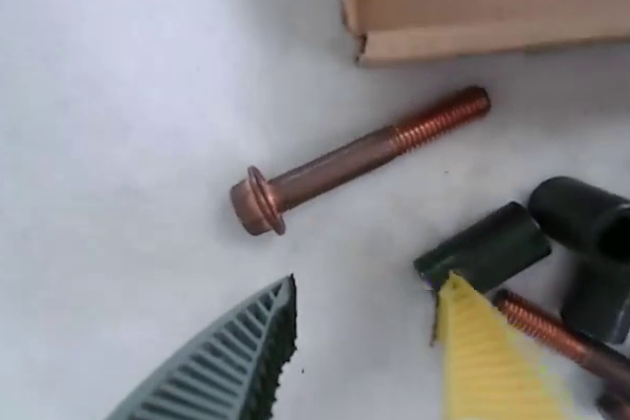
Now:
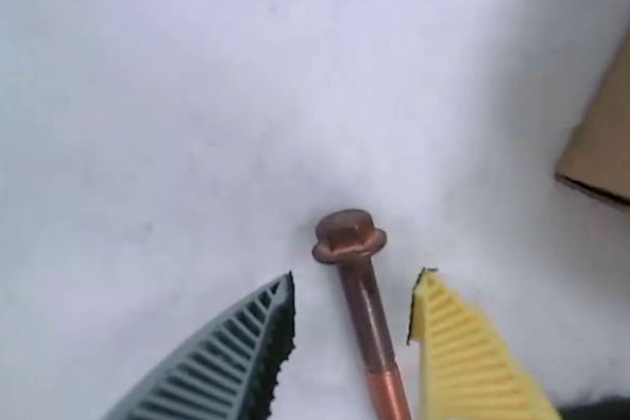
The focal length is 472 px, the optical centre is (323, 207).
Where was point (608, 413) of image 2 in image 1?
[483, 224]
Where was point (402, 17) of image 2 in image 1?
out of view
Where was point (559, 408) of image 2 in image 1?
[444, 241]
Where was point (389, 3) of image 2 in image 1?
out of view
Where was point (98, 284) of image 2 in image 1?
out of view
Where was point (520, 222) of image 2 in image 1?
[318, 65]
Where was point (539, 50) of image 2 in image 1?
out of view
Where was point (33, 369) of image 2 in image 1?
out of view
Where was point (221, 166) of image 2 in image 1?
[15, 112]
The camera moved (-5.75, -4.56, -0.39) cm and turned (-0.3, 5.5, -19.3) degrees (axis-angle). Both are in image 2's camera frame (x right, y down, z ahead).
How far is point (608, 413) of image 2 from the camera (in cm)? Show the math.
Same point in image 1: (483, 224)
Lens distortion: small
Without the rotation = (483, 224) rotated by (0.3, -5.5, 19.3) degrees = (421, 264)
Shift in x = 421 − 608 = -187 px
Pixels from centre = 421 − 323 = 98 px
Depth = (focal length × move right − pixels from centre × move ahead) / shift = (472 × (-5.75) − 98 × (-0.39)) / (-187) = (-2714 − (-38.22)) / (-187) = -2675.78 / (-187) = 14.3 cm
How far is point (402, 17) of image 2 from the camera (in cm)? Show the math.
Same point in image 1: out of view, so can't triangulate
Estimated depth ≈ 12.3 cm
